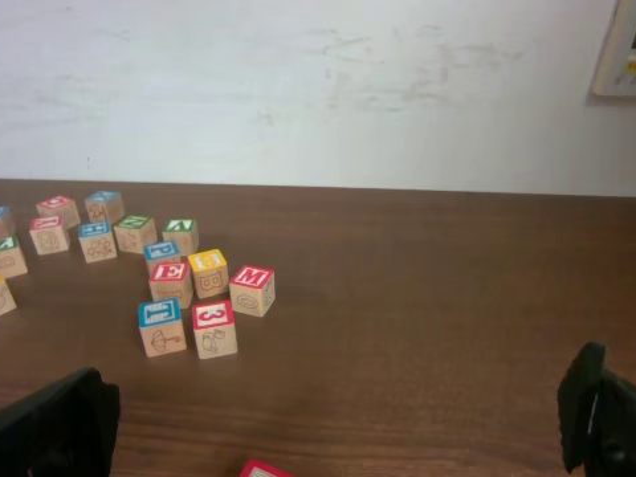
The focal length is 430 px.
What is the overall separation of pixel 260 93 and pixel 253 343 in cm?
35.4

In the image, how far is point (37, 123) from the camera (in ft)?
1.951

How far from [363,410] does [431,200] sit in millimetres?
367

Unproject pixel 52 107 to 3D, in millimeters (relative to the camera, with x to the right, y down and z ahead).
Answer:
(-364, -179, 583)

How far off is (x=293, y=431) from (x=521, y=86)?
50.4 centimetres

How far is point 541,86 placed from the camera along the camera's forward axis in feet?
1.804

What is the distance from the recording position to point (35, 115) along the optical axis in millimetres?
589

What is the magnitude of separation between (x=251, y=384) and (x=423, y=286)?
0.194 meters

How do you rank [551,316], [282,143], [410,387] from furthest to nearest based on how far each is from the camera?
1. [282,143]
2. [551,316]
3. [410,387]

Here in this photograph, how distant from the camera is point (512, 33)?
52.1 cm

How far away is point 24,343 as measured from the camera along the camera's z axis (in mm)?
342

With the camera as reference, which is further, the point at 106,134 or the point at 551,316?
the point at 106,134

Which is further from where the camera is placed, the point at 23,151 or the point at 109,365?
the point at 23,151

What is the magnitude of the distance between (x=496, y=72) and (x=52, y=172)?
2.092 ft

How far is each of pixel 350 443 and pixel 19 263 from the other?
1.194 ft

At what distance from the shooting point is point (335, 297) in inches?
15.80

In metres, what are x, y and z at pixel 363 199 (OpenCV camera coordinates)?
(0.063, -0.054, 0.595)

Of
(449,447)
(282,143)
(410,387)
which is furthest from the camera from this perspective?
(282,143)

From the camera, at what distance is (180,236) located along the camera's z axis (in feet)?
1.454

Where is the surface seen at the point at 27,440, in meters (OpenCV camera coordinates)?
(-0.045, 0.031, 0.066)

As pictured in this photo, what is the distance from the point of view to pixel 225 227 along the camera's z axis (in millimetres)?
520

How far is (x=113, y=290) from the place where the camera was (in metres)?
0.405

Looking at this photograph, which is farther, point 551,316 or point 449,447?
point 551,316
